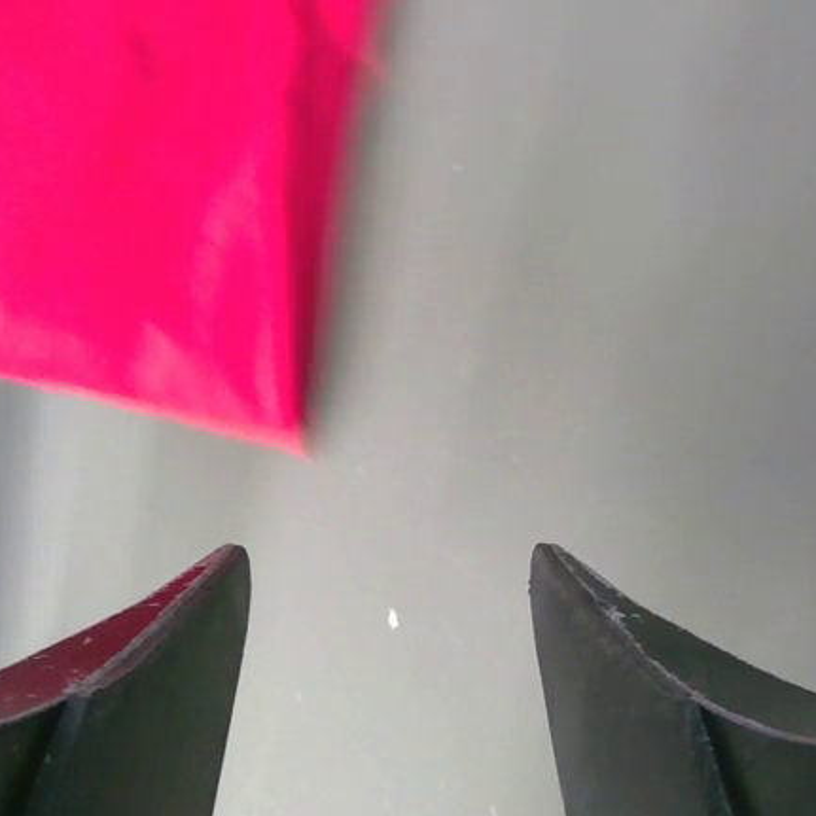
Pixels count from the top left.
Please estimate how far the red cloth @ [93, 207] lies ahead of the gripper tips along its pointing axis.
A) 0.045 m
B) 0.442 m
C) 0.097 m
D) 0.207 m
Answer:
D
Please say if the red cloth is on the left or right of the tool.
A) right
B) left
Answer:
B
